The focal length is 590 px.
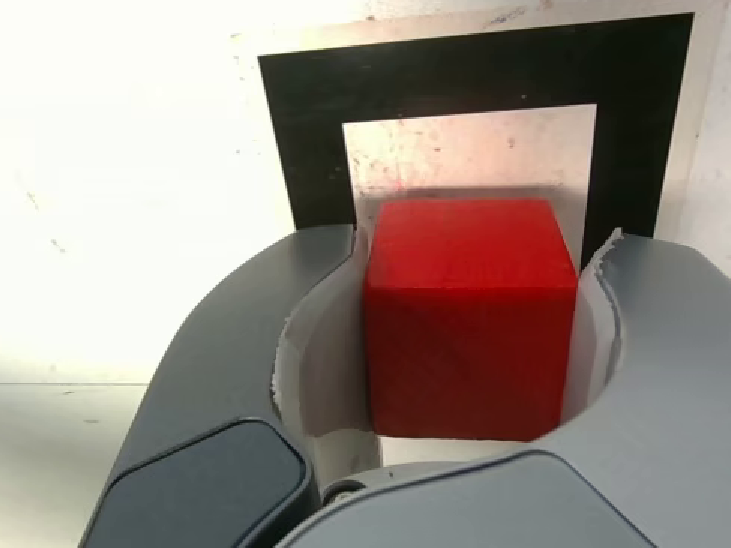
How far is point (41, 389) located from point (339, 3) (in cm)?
18.2

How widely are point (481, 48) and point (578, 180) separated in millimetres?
42

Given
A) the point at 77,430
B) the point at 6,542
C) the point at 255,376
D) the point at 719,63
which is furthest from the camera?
the point at 6,542

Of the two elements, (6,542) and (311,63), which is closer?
(311,63)

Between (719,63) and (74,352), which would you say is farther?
(74,352)

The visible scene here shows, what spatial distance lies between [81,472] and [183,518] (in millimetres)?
224

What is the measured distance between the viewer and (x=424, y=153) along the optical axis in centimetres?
15.0

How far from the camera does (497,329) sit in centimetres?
11.0

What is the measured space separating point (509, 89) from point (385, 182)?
39 mm

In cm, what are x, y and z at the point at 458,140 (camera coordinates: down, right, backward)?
(-3.3, 2.3, -14.7)

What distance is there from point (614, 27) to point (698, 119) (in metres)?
0.031

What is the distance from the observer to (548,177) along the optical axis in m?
0.150

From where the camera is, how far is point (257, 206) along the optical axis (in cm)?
16.4

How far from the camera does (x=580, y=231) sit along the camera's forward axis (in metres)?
0.157

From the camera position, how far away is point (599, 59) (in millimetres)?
132

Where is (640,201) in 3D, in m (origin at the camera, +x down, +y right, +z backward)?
(-0.019, 0.071, -0.151)

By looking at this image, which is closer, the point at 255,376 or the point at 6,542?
the point at 255,376

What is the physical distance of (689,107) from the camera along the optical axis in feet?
0.446

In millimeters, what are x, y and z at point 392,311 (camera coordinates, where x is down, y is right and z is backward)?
(7, 5, -111)

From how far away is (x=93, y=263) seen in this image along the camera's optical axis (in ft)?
0.602

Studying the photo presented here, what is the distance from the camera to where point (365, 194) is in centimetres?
15.8

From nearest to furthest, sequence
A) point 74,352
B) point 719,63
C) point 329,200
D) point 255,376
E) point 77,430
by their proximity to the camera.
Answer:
1. point 255,376
2. point 719,63
3. point 329,200
4. point 74,352
5. point 77,430
